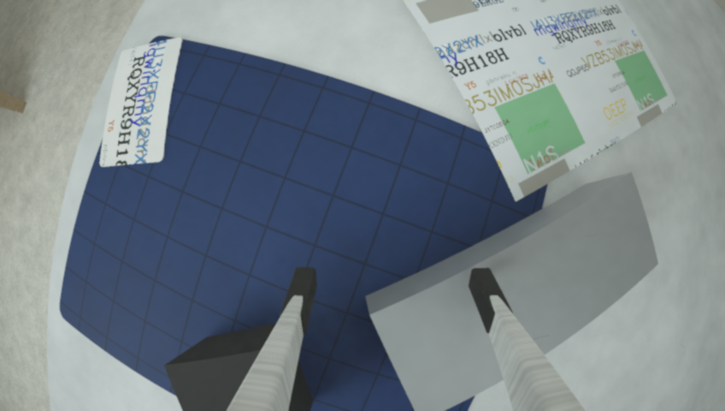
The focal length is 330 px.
Operator: Vertical offset of the card located at (140, 104) w.r.t. gripper axis, gripper frame. Measure in mm.
Robot: Just 65mm up.
Operator: Say whether the block located at (225, 371) is less than 200mm from the pincer tips. Yes or no?
Robot: yes
Operator: Homework: given the wrist camera view, must the robot's hand move up or down to point directly at the spot at (184, 309)?
Robot: Down, toward the spot at (184, 309).
Operator: sideways offset the card located at (140, 104) vs gripper
Measure in mm.
Robot: I'd say 155mm to the left.
Operator: What lateral and vertical jog brings the TCP onto the line toward the block located at (537, 279) in mm?
Robot: 64mm to the right and 7mm down in the gripper's own frame.
Operator: Is the spot at (634, 118) sitting left or right of the fingertips?
Robot: Hmm, right.
Operator: Please give the horizontal and the vertical move that line up the jaws with the spot at (545, 171). Measure in mm.
Robot: Move 96mm to the right and 23mm up.
